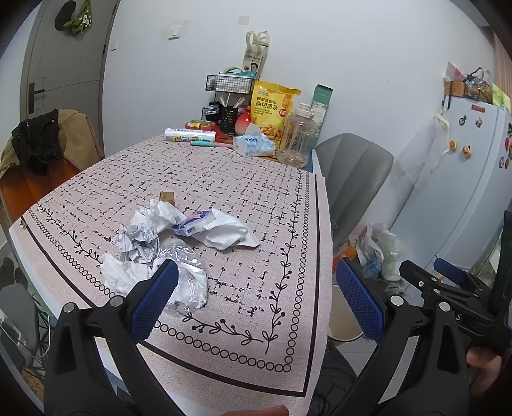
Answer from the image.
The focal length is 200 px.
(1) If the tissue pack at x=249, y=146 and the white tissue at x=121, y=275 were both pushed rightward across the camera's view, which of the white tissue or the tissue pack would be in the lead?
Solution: the tissue pack
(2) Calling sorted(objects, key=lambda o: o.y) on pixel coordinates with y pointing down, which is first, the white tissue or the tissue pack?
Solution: the tissue pack
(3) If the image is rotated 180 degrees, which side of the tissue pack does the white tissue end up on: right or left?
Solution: right
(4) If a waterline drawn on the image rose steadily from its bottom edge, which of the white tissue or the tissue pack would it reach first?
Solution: the white tissue
